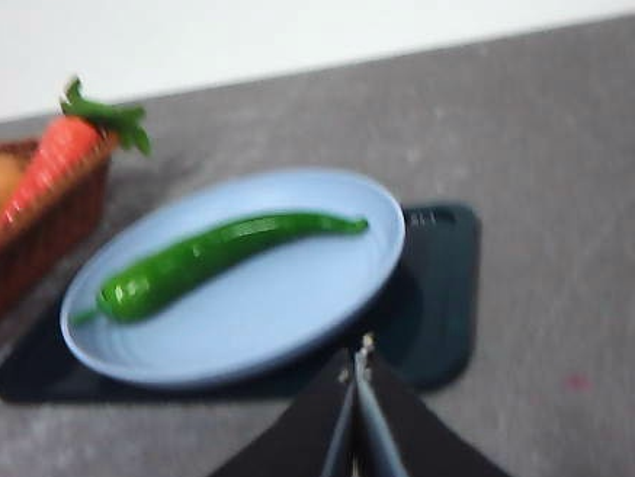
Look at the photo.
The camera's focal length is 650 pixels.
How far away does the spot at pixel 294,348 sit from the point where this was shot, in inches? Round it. 12 inches.
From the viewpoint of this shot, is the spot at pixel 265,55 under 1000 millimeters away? Yes.
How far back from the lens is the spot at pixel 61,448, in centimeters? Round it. 32 centimeters.
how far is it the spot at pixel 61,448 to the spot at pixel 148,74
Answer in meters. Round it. 0.57 meters.
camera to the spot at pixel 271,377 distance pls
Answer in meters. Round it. 0.32 meters.
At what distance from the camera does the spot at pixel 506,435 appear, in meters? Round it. 0.26 meters.
